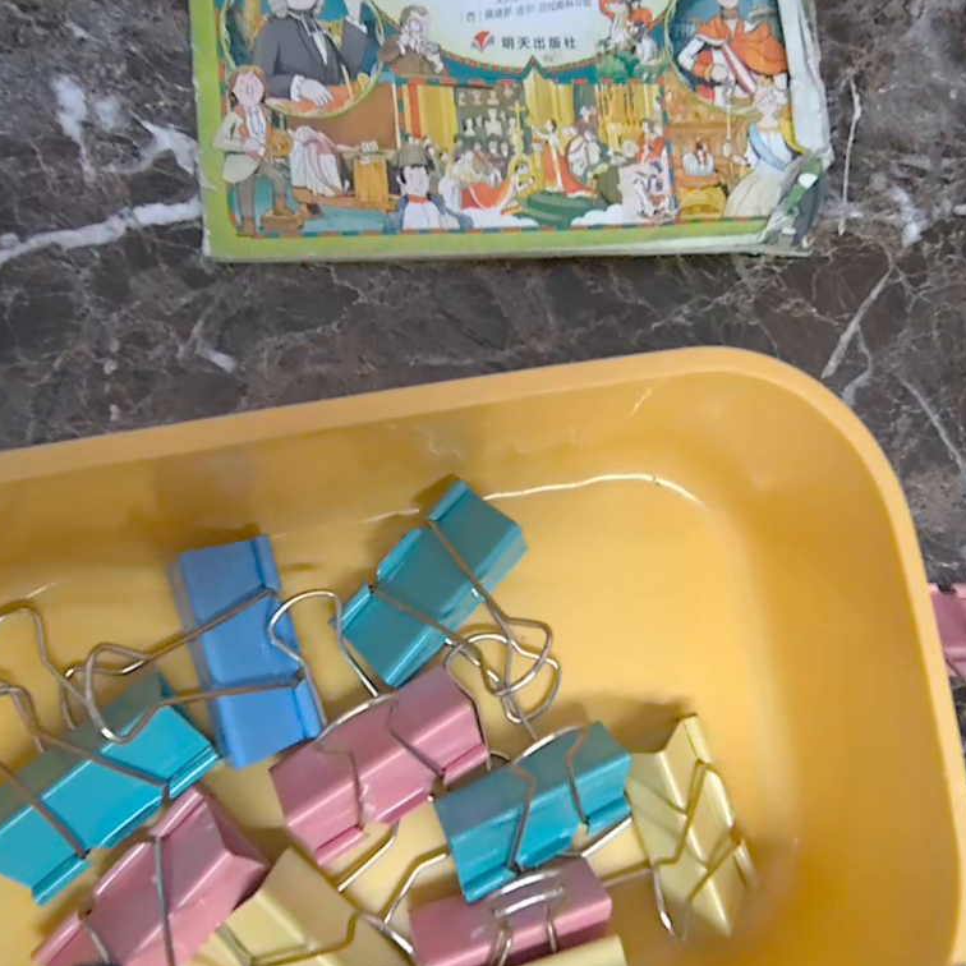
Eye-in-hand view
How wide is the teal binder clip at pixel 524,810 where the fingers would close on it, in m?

Approximately 0.027m.

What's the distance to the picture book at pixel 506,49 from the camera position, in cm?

Roughly 25.3cm.

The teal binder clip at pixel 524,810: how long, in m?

Roughly 0.051m.

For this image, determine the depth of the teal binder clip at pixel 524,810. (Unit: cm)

Maybe 22.1cm.

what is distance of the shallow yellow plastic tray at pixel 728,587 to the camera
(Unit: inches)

Depth: 10.1in.

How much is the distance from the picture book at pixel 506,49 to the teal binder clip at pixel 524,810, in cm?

~20.3cm

